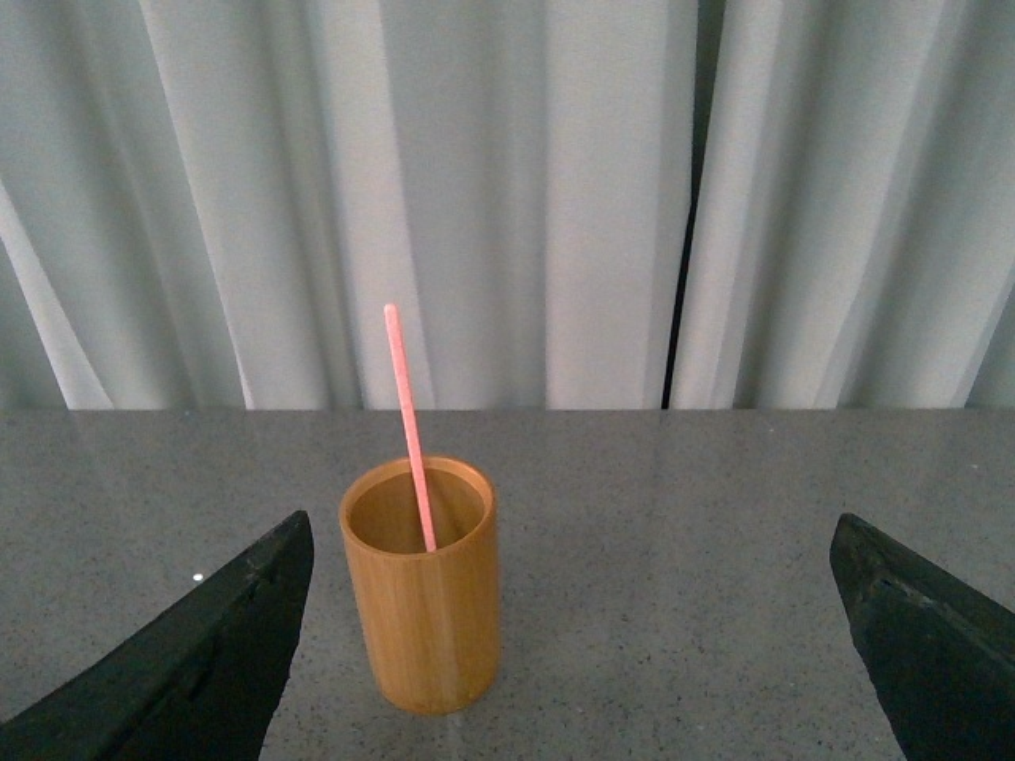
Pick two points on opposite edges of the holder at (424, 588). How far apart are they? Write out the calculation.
Actual size ≈ 7.6 cm
Opposite edges: (354, 588), (498, 582)
Size in the image = √((498 − 354)² + (588 − 582)²) = 144 px
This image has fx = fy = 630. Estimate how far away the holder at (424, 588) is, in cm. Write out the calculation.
Distance from the camera = focal length × actual size / size in the image = 630 × 7.6 / 144 = 33.2 cm
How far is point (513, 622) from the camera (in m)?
0.419
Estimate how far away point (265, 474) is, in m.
0.560
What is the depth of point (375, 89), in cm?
48.3
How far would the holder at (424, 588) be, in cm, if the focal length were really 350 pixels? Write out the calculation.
Distance from the camera = focal length × actual size / size in the image = 350 × 7.6 / 144 = 18.5 cm
